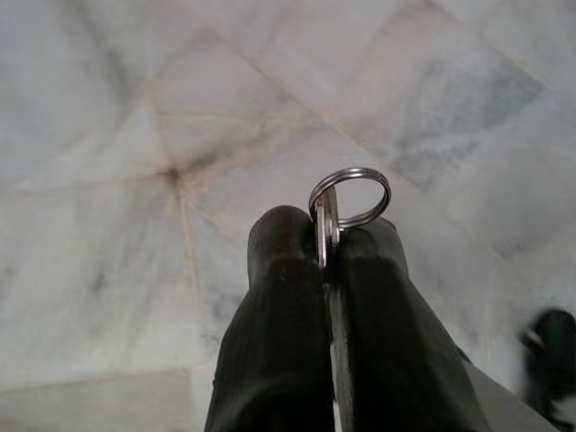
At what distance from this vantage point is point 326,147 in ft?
2.207

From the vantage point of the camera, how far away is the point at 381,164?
2.178ft

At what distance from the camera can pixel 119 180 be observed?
27.85 inches

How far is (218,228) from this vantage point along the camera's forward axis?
0.686m

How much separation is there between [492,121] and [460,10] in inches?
7.44

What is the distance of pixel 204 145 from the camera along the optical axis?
0.691 m

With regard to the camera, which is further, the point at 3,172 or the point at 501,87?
the point at 3,172

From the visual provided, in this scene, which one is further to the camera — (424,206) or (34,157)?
(34,157)

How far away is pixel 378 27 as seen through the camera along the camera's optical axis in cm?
67.5

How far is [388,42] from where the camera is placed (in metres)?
0.672

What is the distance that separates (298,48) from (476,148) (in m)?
0.332

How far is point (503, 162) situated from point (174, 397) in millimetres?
659

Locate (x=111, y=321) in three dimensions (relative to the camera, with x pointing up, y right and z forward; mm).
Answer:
(-179, -300, 703)

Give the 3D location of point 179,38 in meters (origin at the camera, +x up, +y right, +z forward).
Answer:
(0.303, -0.185, 0.706)

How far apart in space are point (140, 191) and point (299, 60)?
343mm

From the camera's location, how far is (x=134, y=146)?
706mm
